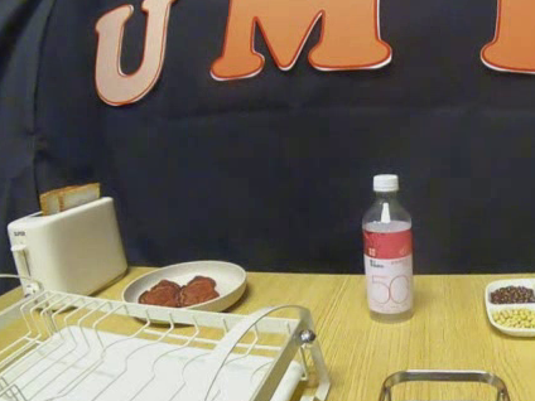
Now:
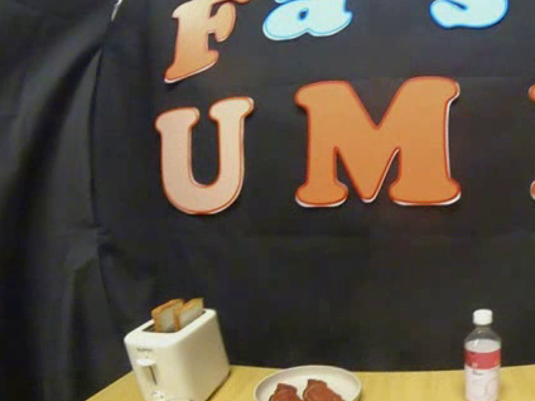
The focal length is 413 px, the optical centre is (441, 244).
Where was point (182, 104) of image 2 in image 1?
[120, 3]
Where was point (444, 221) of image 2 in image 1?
[374, 91]
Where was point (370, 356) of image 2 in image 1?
[285, 254]
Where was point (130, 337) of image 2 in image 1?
[14, 223]
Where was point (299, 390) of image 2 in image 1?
[179, 287]
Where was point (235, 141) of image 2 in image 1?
[160, 27]
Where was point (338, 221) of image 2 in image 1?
[257, 97]
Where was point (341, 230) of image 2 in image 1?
[259, 106]
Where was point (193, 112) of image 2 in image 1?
[128, 9]
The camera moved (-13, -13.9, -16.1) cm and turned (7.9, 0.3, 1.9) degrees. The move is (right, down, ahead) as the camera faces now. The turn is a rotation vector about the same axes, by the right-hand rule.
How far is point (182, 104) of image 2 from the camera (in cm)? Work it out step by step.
In image 1: (120, 3)
Lens distortion: too large to triangulate
Estimated depth ~ 78.5 cm
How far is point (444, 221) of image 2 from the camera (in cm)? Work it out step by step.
In image 1: (374, 91)
Lens distortion: too large to triangulate
Estimated depth ~ 81.8 cm
